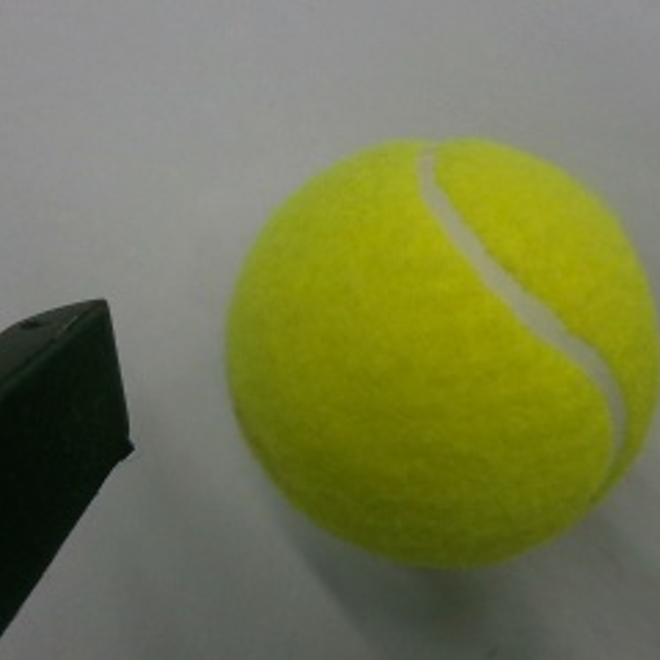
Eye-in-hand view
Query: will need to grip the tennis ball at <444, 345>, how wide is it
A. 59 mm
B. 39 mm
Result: A
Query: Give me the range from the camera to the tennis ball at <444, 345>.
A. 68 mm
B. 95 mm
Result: A
